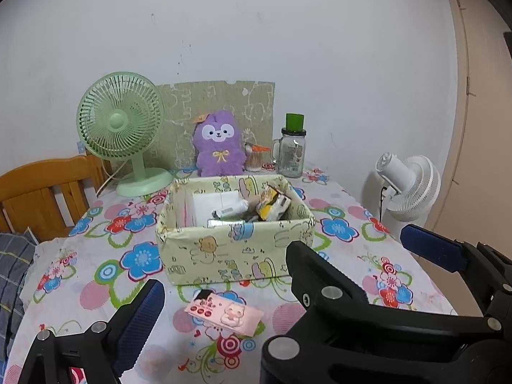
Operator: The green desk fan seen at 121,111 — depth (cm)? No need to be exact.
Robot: 38 centimeters.
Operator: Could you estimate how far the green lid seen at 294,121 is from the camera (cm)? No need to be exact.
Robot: 55 centimeters.
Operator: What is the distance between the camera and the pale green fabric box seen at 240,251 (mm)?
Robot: 270 millimeters.
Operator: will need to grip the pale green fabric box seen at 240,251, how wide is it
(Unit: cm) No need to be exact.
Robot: 19 centimeters.
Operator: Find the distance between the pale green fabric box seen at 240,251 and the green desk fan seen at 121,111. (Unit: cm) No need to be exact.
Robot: 39 centimeters.
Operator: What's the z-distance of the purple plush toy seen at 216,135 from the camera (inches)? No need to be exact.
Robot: 23 inches.
